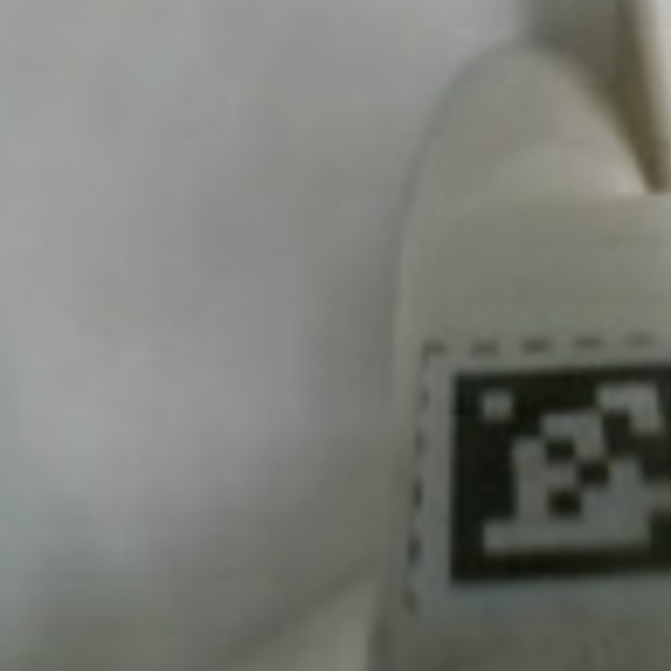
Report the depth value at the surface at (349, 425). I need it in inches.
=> About 6.2 in.
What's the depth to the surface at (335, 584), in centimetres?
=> About 16.1 cm.
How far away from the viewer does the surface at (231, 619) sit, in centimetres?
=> About 16.0 cm.
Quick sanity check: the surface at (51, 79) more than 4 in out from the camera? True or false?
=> True.
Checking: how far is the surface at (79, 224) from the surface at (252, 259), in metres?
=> About 0.023 m.
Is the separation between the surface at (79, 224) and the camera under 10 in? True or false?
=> True.
